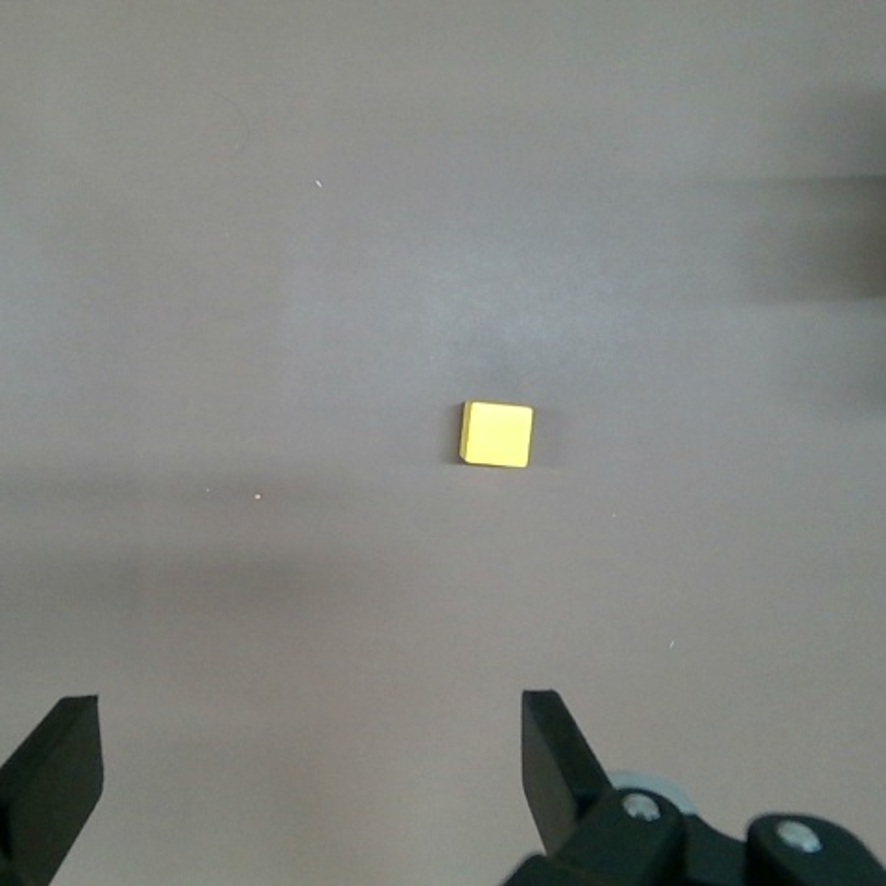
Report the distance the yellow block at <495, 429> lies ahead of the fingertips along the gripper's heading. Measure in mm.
About 416 mm, forward only.

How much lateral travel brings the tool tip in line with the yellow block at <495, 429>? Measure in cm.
Roughly 12.5 cm right for the yellow block at <495, 429>.

